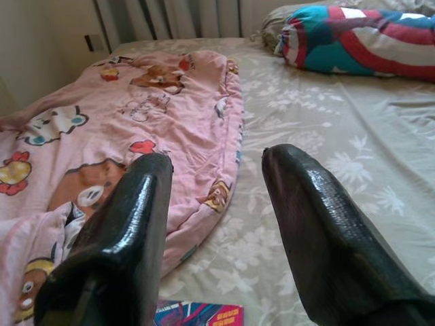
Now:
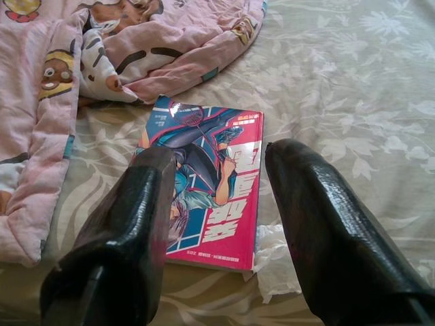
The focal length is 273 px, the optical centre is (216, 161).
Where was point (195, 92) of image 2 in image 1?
[175, 275]
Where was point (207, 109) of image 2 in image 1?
[187, 306]
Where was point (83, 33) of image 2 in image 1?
[66, 227]
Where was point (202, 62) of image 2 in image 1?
[180, 245]
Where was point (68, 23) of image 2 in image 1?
[51, 224]
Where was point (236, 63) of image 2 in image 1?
[214, 232]
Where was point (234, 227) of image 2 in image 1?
out of view
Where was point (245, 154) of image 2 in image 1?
out of view
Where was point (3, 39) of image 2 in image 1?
out of view
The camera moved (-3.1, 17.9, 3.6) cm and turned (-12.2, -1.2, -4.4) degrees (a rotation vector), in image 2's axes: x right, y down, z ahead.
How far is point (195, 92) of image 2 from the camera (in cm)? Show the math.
Match in image 1: (175, 275)
Lens distortion: small
Without the rotation = (175, 275) rotated by (12.2, 1.2, 4.4) degrees = (177, 208)
Parallax in y = 208 - 92 = 116 px
Pixels from centre = 208 - 161 = 47 px
Depth = (focal length · move down - pixels from centre · move ahead) / parallax = (273 · 17.9 - 47 · 3.6) / 116 = (4886.7 - 169.2) / 116 = 4717.5 / 116 = 40.7 cm
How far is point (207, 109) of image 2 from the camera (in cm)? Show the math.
Match in image 1: (187, 306)
Lens distortion: small
Without the rotation = (187, 306) rotated by (12.2, 1.2, 4.4) degrees = (187, 236)
Parallax in y = 236 - 109 = 127 px
Pixels from centre = 236 - 161 = 75 px
Depth = (focal length · move down - pixels from centre · move ahead) / parallax = (273 · 17.9 - 75 · 3.6) / 127 = (4886.7 - 270) / 127 = 4616.7 / 127 = 36.4 cm
